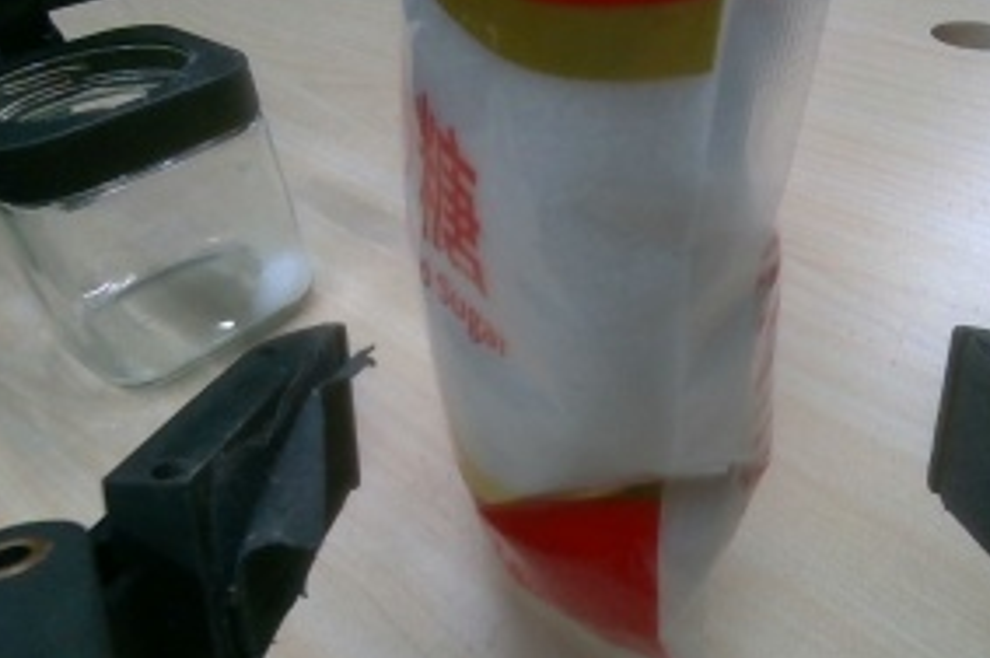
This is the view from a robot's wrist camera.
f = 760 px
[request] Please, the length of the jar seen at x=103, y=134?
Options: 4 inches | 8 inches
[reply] 4 inches
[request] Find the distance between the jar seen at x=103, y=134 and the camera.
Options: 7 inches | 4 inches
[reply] 7 inches
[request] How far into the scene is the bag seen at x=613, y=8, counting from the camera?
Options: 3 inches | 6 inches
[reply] 3 inches
